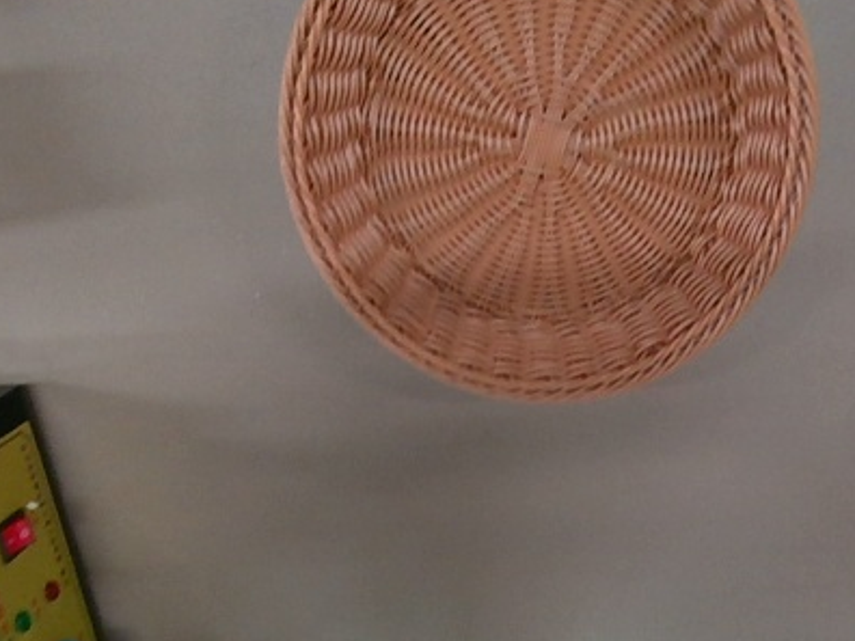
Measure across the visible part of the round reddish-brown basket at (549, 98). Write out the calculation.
True size ~ 29.1 cm
Edge pixels: (281, 148), (812, 148)
Size in the image = 812 - 281 = 531 px
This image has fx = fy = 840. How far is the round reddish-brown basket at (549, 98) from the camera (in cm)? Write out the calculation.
Distance from the camera = focal length * true size / size in the image = 840 * 29.1 / 531 = 46.0 cm
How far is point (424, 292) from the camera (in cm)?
52.6
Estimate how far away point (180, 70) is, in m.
0.497
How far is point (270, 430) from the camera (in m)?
0.587
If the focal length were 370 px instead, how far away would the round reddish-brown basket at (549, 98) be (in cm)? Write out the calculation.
Distance from the camera = focal length * true size / size in the image = 370 * 29.1 / 531 = 20.3 cm
